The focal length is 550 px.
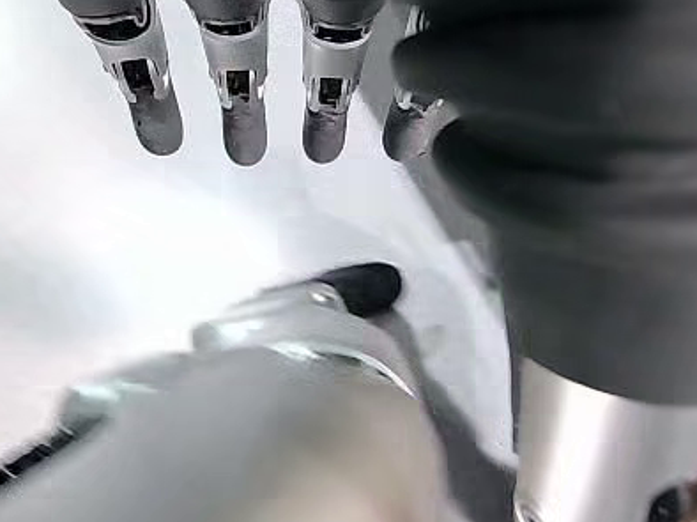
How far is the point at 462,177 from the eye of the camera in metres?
0.075

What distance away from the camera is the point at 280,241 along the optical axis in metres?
0.706

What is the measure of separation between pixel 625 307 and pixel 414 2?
48 millimetres

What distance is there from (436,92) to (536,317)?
1.52 inches

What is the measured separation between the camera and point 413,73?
73 mm

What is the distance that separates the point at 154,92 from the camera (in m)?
0.157

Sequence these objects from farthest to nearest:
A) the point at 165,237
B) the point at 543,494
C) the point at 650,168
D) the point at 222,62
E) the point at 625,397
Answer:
the point at 165,237
the point at 222,62
the point at 543,494
the point at 625,397
the point at 650,168

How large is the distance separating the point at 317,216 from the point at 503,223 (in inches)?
25.39

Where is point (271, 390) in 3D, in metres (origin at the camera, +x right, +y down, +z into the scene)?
(-0.021, 0.035, 0.148)

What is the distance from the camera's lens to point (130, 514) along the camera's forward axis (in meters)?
0.100

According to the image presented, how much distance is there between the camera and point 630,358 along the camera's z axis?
0.086 metres

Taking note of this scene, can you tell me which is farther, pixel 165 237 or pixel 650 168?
pixel 165 237

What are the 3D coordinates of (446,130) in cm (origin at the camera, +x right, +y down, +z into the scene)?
(1.3, -1.8, 7.7)

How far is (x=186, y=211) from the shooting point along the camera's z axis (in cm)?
70.1

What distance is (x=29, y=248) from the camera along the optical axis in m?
0.679

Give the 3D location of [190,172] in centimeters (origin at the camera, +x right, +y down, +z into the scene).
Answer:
(-20.6, -11.5, 70.6)

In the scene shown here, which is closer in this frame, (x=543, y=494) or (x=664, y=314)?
(x=664, y=314)

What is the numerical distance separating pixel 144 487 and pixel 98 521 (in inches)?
0.44

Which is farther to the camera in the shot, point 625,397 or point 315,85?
point 315,85

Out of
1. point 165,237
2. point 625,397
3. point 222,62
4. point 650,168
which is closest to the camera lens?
point 650,168

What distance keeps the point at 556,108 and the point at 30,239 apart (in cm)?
75.6

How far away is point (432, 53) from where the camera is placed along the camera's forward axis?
0.221 feet

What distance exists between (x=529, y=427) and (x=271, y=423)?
58 mm
